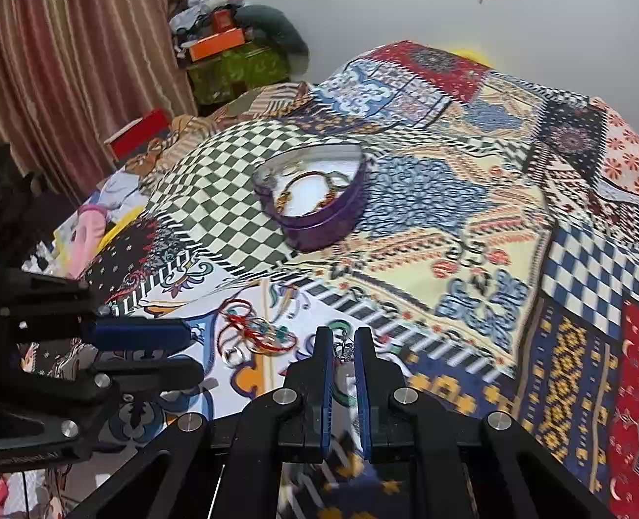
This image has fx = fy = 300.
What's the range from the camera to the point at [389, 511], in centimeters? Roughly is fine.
About 8 centimeters.
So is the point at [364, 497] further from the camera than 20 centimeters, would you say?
no
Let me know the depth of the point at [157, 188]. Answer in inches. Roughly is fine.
Its depth is about 14 inches.
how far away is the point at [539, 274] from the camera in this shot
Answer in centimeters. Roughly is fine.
About 16 centimeters from the camera.
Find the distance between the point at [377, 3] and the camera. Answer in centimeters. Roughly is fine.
Its depth is about 102 centimeters.
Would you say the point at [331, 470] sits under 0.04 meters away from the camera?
no
